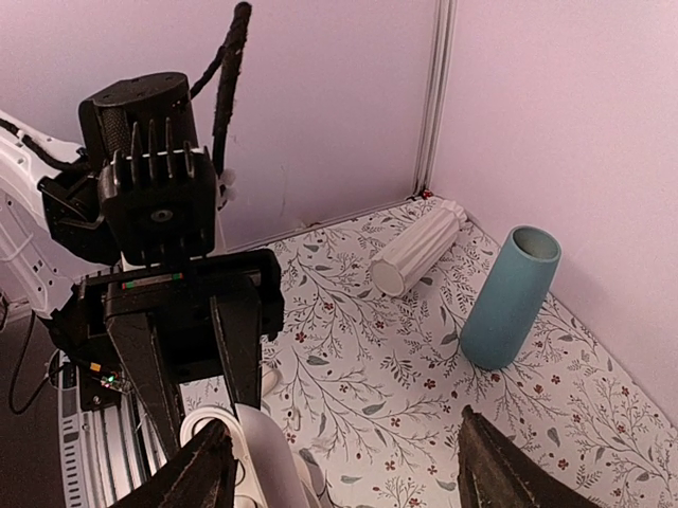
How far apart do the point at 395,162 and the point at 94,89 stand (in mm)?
650

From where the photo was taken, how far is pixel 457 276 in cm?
65.0

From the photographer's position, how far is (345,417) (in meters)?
0.45

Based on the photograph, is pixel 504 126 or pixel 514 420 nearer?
pixel 514 420

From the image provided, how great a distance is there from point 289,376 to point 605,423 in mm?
496

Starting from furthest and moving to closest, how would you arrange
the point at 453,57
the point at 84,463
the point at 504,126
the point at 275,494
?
the point at 453,57
the point at 504,126
the point at 84,463
the point at 275,494

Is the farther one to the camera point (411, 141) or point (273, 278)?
point (411, 141)

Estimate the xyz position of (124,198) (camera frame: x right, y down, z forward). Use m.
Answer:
(-0.059, -0.015, 0.086)

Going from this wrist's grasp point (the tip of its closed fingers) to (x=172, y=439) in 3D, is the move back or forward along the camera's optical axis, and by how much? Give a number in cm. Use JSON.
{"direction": "forward", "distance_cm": 1.8}

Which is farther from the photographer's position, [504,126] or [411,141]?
[411,141]

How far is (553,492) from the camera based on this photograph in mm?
51

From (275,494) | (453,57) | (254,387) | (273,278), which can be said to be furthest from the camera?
(453,57)

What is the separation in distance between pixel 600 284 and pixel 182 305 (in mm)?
630

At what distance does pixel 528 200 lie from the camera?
614 millimetres

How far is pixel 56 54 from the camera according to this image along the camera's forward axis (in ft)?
1.22

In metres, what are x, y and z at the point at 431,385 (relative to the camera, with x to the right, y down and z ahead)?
(0.131, 0.192, 0.484)

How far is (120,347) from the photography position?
123mm

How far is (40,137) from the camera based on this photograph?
0.702 feet

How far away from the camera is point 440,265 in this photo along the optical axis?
67.3cm

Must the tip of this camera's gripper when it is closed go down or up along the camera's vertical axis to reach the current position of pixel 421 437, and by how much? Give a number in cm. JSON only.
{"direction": "down", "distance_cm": 19.2}

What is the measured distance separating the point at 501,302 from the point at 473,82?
46.5cm

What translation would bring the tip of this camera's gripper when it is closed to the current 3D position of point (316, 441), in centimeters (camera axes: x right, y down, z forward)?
(-3.2, 19.2, 32.7)

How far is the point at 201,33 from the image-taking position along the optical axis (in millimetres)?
470

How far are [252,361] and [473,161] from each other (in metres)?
0.70

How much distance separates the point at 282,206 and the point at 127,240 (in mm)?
667

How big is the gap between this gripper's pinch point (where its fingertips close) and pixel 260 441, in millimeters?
31

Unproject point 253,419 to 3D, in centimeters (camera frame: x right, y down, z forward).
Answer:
(-2.9, 5.6, 11.0)
